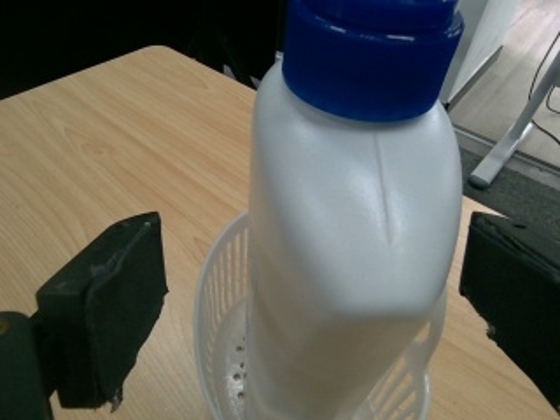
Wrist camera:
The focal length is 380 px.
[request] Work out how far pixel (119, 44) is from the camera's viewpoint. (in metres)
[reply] 1.23m
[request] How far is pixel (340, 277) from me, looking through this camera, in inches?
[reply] 3in
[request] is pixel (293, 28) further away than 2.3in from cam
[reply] Yes
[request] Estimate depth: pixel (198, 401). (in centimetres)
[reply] 23cm
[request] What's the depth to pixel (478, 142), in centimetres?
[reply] 141cm
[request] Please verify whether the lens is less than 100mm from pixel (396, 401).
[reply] No
